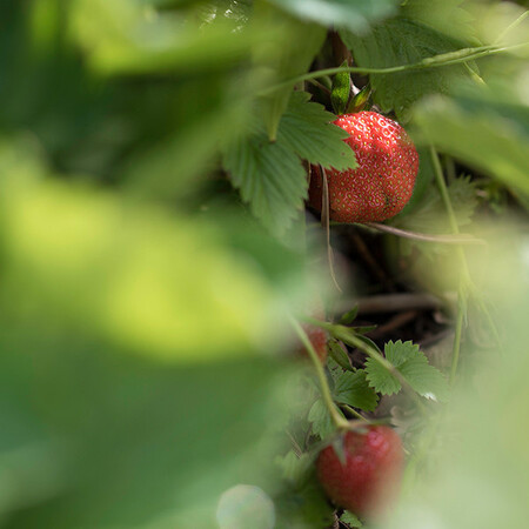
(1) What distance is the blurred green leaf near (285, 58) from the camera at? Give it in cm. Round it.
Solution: It's 20 centimeters away.
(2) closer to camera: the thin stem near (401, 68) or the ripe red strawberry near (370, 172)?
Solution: Should be the thin stem.
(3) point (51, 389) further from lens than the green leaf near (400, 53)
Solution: Nope
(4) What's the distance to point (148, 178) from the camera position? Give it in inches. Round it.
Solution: Depth: 6 inches.
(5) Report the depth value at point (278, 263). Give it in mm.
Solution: 150 millimeters, roughly.
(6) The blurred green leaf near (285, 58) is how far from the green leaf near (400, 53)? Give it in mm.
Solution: Estimated: 70 millimeters.
